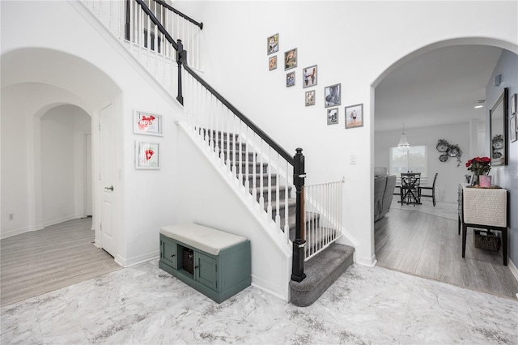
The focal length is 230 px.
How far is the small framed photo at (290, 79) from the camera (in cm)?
330.7
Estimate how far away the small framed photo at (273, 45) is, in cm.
349.2
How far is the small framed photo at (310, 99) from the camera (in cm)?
311.1
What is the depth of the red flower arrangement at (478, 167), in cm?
295.7
